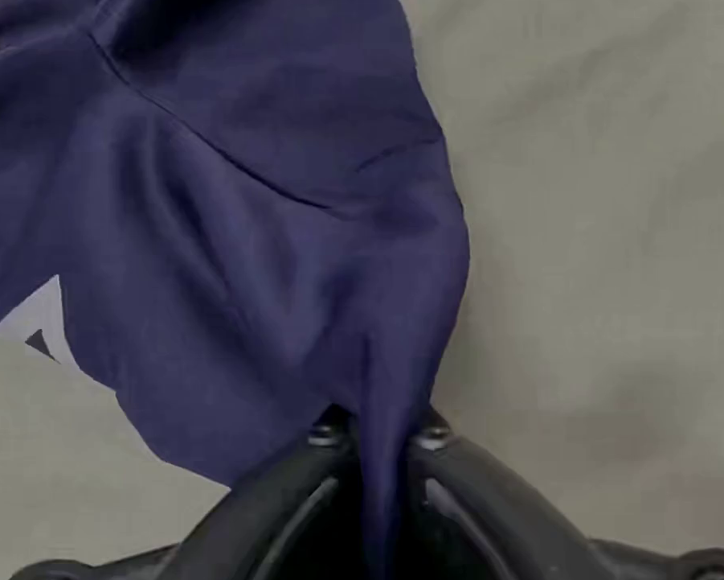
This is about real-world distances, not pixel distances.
### How far from pixel [115, 252] is pixel [261, 67]? A rough figure will do.
0.11 m

### how far pixel [713, 26] from pixel [616, 215]
A rough figure will do.
0.18 m

### Measure pixel [685, 52] to pixel [237, 247], straight line. A rough figure will do.
0.25 m

